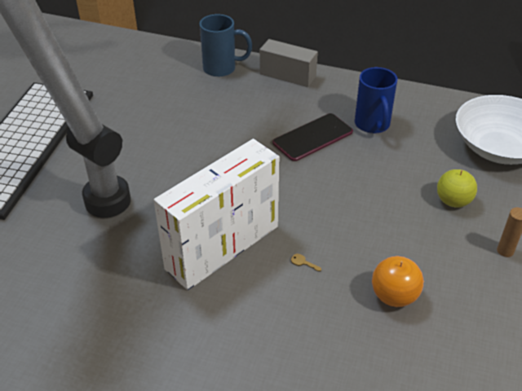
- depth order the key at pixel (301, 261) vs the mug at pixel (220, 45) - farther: the mug
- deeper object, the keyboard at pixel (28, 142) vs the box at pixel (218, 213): the keyboard
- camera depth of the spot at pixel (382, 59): 2.80 meters
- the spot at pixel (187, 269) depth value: 1.01 meters
